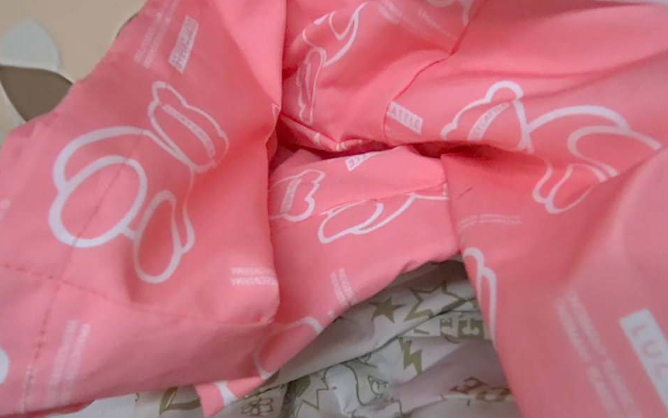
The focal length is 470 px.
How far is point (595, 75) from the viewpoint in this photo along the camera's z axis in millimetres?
141

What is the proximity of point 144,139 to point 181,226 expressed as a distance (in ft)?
0.08

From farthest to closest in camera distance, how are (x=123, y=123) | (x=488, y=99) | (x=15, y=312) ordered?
(x=488, y=99), (x=123, y=123), (x=15, y=312)

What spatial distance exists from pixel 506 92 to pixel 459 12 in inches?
1.39

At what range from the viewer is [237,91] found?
174mm

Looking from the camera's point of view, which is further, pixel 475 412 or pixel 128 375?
pixel 475 412

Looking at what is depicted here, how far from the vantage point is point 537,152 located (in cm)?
13.7

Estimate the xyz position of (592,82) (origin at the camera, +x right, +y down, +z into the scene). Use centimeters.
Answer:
(7.2, -3.2, 13.5)

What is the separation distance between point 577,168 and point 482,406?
69mm

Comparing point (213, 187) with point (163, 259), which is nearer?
point (163, 259)

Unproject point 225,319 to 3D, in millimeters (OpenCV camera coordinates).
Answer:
(-26, 26, 113)

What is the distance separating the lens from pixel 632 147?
12.2 cm

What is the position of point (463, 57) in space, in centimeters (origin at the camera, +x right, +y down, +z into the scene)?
(4.6, -4.9, 17.3)

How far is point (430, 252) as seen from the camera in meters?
0.14

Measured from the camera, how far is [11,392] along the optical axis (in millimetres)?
95

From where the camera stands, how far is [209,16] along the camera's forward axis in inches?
7.38

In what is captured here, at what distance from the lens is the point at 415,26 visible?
0.18 m

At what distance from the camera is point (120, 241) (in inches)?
4.22

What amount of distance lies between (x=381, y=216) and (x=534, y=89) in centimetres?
5.8

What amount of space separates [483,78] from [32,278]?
0.14m

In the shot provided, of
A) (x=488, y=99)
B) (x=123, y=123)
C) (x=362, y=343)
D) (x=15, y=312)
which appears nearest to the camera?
(x=15, y=312)

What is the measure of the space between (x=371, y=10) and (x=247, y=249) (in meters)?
0.10
